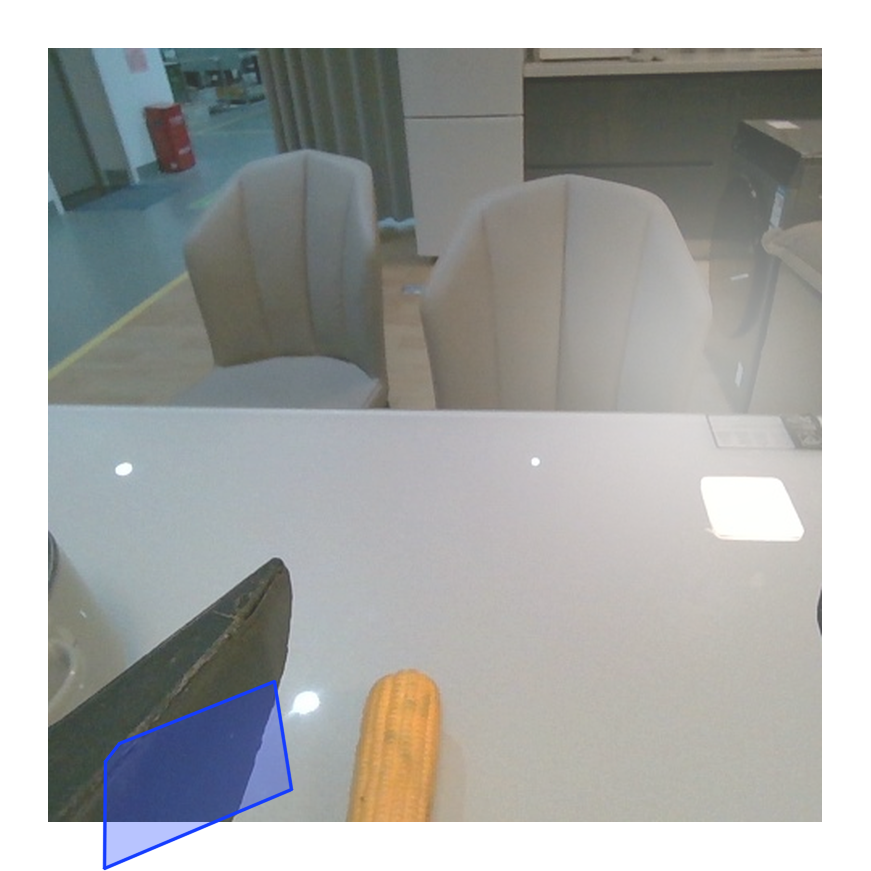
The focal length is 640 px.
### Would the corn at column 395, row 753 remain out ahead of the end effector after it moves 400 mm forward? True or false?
False

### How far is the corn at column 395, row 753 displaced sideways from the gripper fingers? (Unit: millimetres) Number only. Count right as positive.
-72

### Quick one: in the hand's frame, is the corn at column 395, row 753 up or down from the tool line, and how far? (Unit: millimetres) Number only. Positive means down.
282

